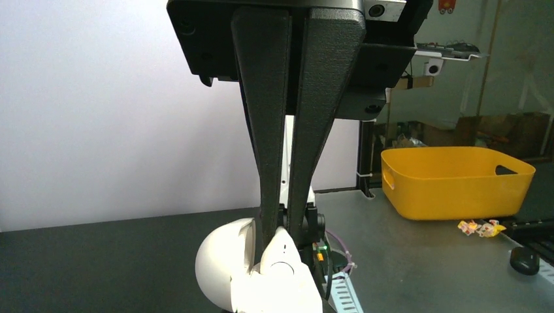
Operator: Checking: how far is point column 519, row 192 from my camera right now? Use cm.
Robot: The depth is 61.3cm.
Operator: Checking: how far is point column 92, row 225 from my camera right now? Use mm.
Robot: About 716mm from the camera.
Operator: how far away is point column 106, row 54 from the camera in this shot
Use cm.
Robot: 65.0cm from the camera.
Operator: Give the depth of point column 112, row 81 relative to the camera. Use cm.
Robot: About 67.0cm from the camera.
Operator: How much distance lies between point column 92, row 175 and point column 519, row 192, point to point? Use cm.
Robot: About 101.7cm.
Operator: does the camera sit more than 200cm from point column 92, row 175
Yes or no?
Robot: No.
